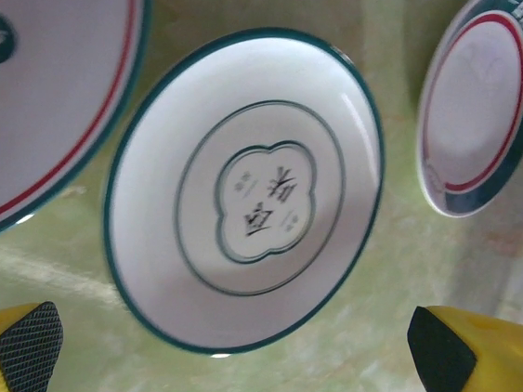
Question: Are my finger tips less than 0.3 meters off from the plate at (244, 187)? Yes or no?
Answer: Yes

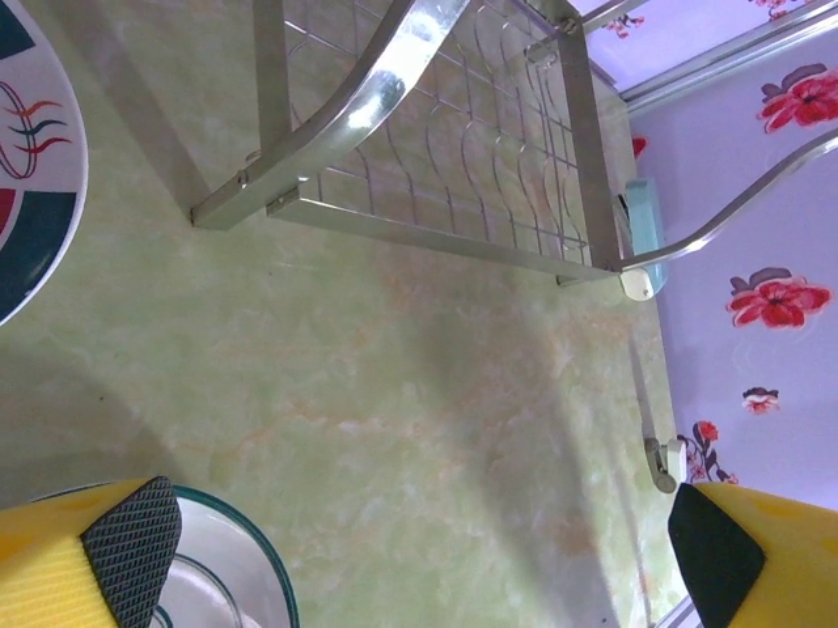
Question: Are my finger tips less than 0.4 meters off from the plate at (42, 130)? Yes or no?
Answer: Yes

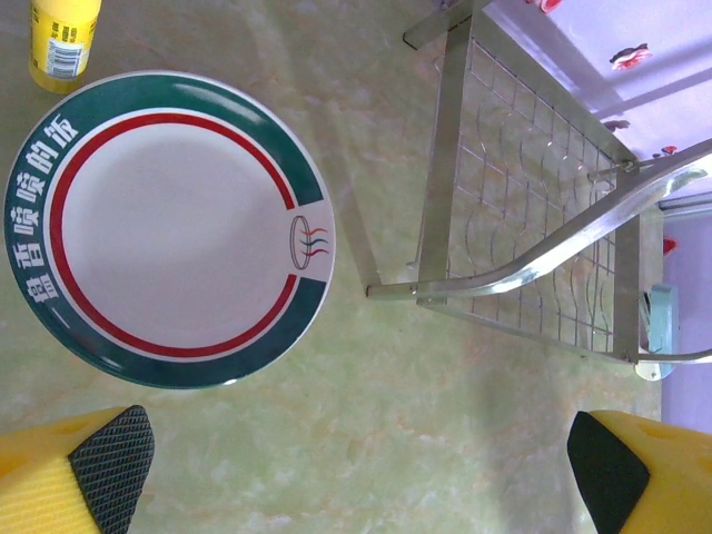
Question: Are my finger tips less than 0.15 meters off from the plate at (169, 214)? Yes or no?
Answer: No

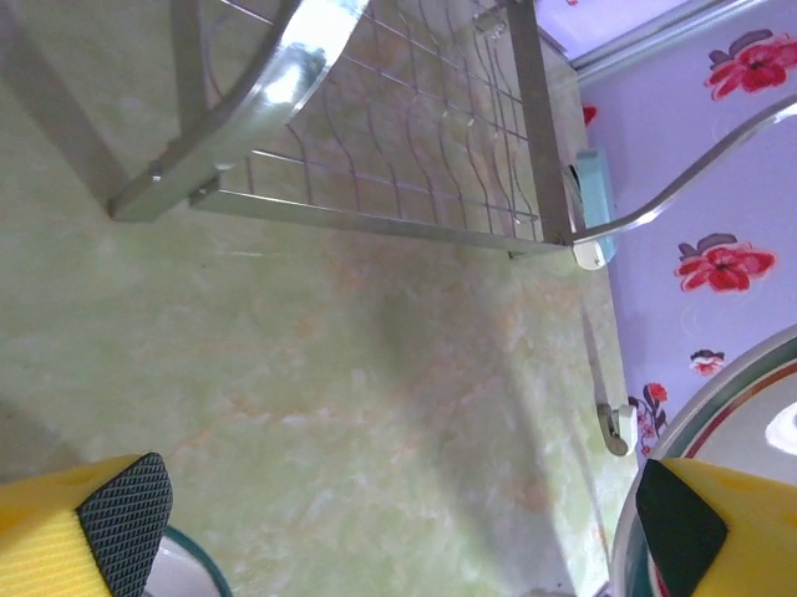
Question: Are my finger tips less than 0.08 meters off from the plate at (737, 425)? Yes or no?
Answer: No

